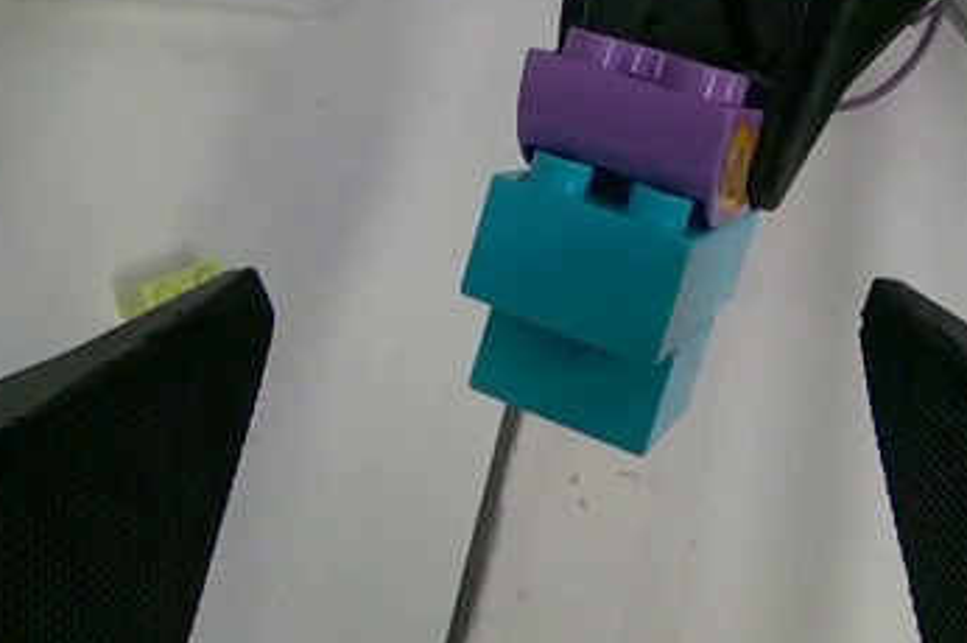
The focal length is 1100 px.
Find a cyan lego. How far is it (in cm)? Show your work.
Position in the image: (616, 278)
Opposite edges: (582, 341), (624, 202)
Apparent span = sqrt((624 - 582)**2 + (341 - 202)**2) = 145 px
Actual span ~ 2.0 cm
Distance from the camera = focal length * actual span / apparent span = 1100 * 2.0 / 145 = 15.2 cm
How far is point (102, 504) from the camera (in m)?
0.103
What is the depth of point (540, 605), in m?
0.475
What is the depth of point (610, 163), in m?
0.156
